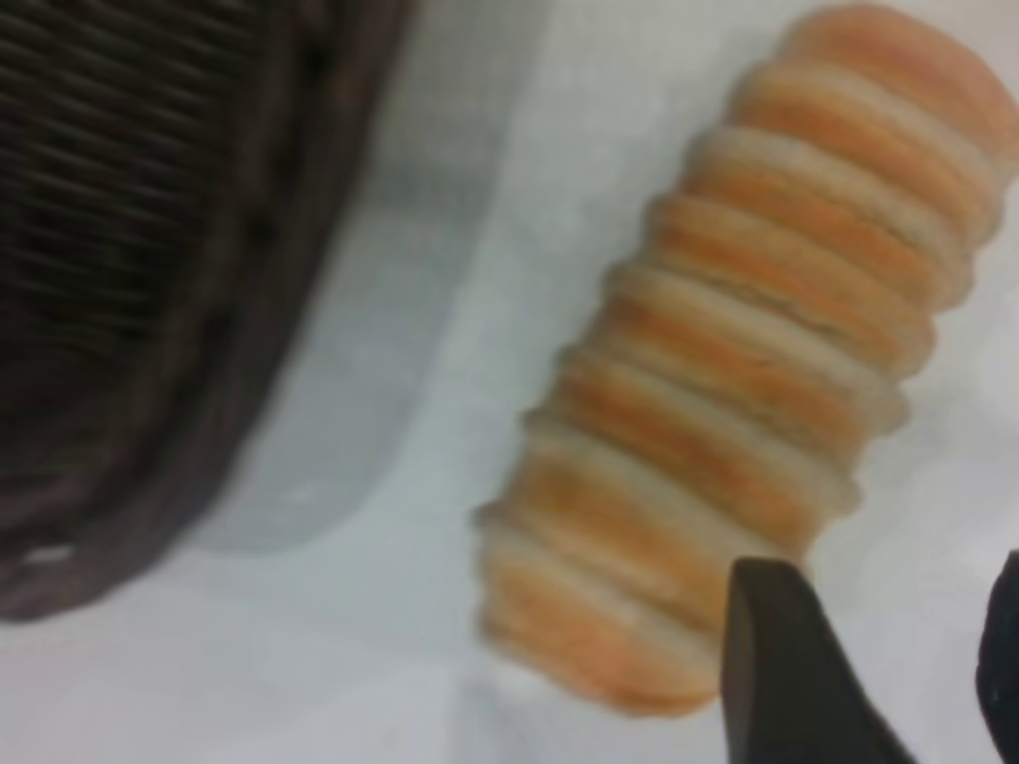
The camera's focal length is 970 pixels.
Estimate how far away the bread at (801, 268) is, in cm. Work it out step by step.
Physical span ~ 14.4 cm
Endpoints: (565, 685), (936, 31)
Span in the image = sqrt((936 - 565)**2 + (685 - 31)**2) = 752 px
Distance = focal length * physical span / span in the image = 970 * 14.4 / 752 = 18.6 cm
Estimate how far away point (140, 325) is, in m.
0.222
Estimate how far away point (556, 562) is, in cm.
17.5
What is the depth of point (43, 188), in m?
0.226
